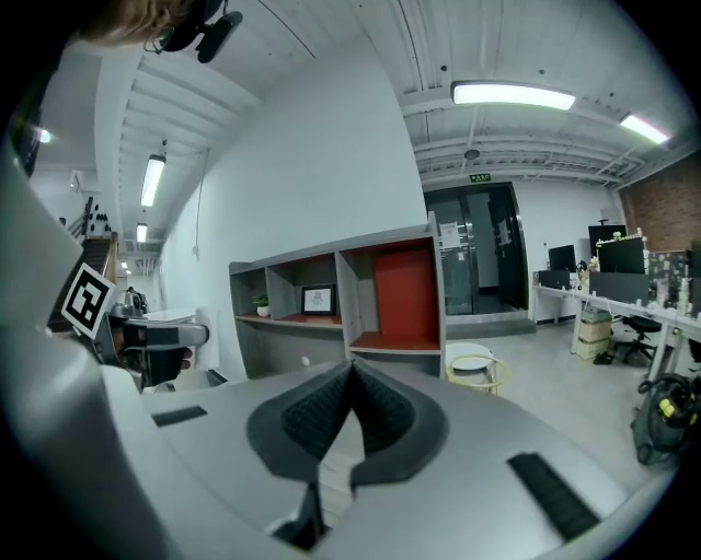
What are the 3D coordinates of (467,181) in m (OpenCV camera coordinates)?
(1.911, -1.642, 2.164)

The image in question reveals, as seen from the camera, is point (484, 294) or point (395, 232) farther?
point (484, 294)

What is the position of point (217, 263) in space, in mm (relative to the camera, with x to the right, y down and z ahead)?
(-1086, -133, 1107)

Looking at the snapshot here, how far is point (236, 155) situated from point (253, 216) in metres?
0.773

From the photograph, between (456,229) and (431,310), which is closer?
(431,310)

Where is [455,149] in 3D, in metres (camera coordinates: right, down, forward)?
(1.405, -1.783, 1.675)

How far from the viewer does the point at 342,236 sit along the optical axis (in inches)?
27.74

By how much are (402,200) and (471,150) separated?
2315 millimetres

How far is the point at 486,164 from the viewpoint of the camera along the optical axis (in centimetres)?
186.8

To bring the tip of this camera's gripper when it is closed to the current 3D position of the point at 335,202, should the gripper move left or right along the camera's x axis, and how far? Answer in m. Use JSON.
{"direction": "left", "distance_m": 0.069}

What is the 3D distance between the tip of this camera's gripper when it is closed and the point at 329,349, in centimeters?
65.4

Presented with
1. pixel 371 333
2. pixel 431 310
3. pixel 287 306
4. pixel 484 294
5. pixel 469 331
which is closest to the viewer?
pixel 431 310

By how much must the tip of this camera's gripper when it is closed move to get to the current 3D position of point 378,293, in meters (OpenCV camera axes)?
(0.101, -0.002, 0.477)

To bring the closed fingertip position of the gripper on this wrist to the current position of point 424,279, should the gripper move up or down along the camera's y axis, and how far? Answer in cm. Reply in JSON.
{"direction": "up", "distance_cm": 5.3}

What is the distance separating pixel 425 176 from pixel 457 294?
2388mm

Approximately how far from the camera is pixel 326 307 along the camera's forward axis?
0.651 metres

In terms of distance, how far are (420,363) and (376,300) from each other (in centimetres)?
30.6

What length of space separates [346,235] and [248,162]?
1065 millimetres

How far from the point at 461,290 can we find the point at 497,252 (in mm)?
1136

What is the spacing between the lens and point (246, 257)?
36.83 inches

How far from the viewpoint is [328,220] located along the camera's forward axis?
2.409ft

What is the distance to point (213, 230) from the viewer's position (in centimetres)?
114.7

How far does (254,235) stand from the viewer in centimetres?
90.6

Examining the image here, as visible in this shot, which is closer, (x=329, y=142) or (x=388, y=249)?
(x=388, y=249)

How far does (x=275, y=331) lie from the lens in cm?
80.7

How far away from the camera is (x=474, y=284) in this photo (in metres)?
2.949

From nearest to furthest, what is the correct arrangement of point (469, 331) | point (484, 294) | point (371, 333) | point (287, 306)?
point (371, 333) → point (287, 306) → point (469, 331) → point (484, 294)
